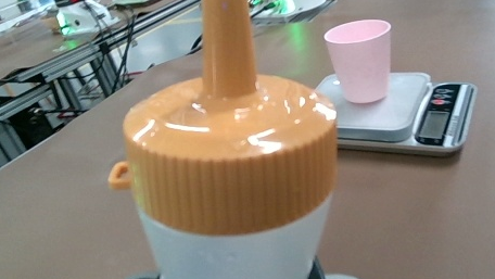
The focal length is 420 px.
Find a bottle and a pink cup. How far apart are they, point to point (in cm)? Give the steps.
Bottle: pixel (231, 148), depth ≈ 8.1 cm
Pink cup: pixel (359, 42), depth ≈ 45.7 cm
Gap in the image plane ≈ 12.2 cm
Depth gap = 45.7 − 8.1 = 37.6 cm
Total distance = √(gap in the image plane² + depth gap²) = √(12.2² + 37.6²) = 39.5 cm
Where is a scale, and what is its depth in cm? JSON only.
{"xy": [422, 117], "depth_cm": 47.7}
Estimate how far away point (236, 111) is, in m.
0.092
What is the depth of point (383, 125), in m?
0.457
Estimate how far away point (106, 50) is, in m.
1.520
